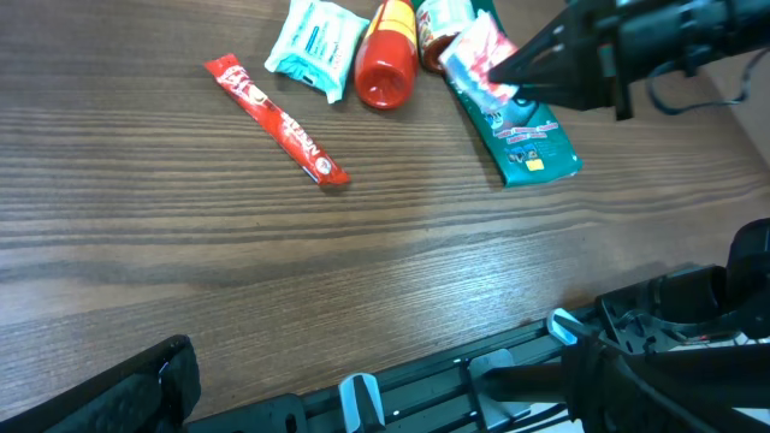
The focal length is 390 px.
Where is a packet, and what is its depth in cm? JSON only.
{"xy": [314, 48], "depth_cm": 35.5}
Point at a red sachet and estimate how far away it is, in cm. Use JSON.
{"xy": [282, 126], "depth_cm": 33.0}
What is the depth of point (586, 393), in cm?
8.8
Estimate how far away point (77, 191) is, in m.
0.265
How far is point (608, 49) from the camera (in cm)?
25.8
